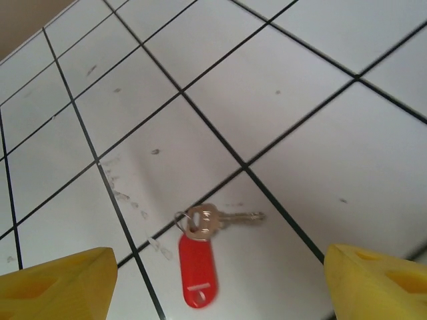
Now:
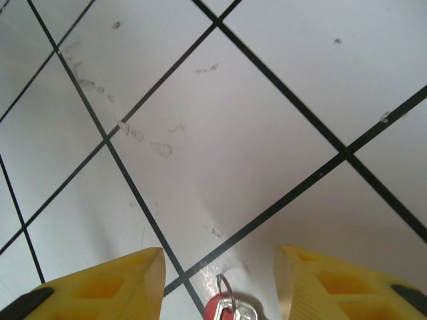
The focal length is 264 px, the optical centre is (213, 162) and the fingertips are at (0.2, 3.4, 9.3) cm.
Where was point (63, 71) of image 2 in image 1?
[100, 181]
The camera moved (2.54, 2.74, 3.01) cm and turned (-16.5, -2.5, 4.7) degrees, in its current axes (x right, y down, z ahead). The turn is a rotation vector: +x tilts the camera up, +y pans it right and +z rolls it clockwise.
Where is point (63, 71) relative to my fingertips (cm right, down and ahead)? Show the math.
Match in image 1: (100, 181)
Lens distortion: small
Corrected for the turn = (100, 181) rotated by (16.5, 2.5, -4.7) degrees = (111, 113)
Shift in x = 111 − 63 = 48 px
Pixels from centre = 111 − 213 = -102 px
Depth = (focal length × move right − pixels from centre × move ahead) / shift = (264 × 2.54 − (-102) × 3.01) / 48 = (670.56 − (-307.02)) / 48 = 977.58 / 48 = 20.4 cm
Right of the camera = (x − centre x) × depth / focal length = (63 − 213) × 20.4 / 264 = -11.6 cm
Down from the camera = (y − centre y) × depth / focal length = (71 − 162) × 20.4 / 264 = -7.0 cm
Offset = (right, down, depth) − fingertips = (-11.6, -7.0, 20.4) − (0.2, 3.4, 9.3) = (-11.8, -10.4, 11.1) cm
If I closed now, would that point be between the fingertips? no
